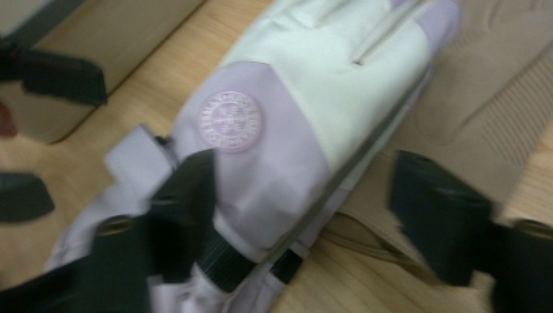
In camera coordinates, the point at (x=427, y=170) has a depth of 7.9cm.
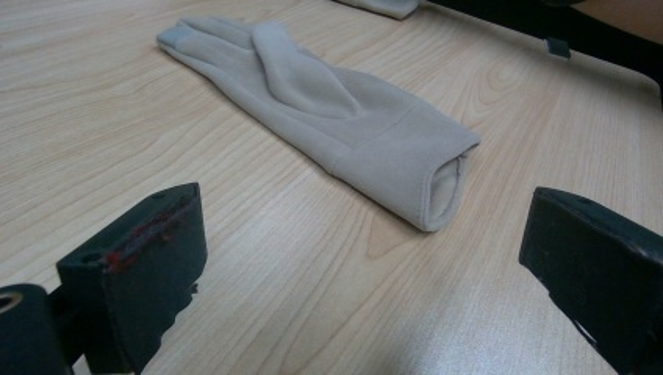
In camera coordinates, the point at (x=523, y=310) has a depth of 13.8cm.
